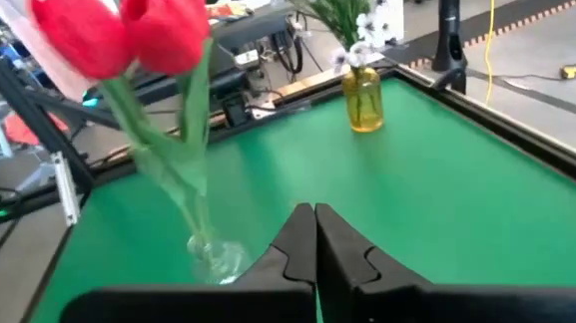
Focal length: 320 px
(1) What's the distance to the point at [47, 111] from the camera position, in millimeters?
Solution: 617 millimeters.
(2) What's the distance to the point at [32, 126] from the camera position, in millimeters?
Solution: 611 millimeters.
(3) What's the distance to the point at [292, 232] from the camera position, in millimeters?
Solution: 81 millimeters.
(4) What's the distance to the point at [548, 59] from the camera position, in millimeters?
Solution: 2244 millimeters.
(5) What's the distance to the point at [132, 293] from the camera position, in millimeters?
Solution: 35 millimeters.
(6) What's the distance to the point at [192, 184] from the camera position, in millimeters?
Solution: 227 millimeters.
